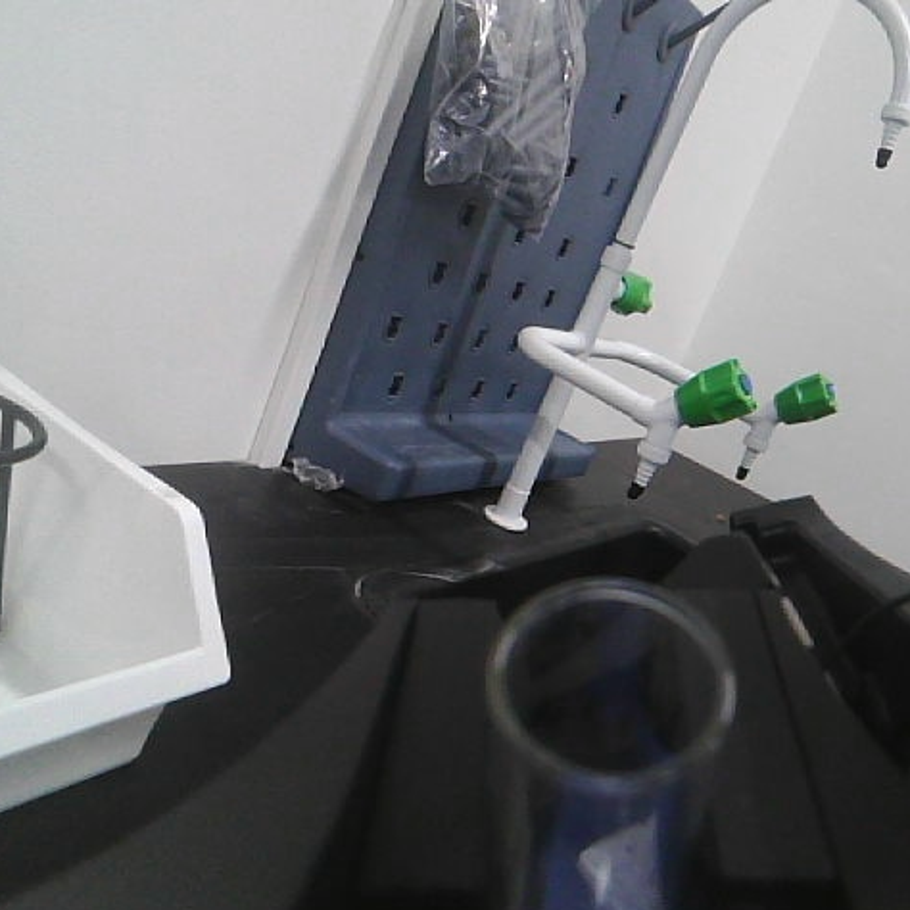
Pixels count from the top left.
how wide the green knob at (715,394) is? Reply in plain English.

Measured across, the green knob at (715,394) comes to 5.4 cm.

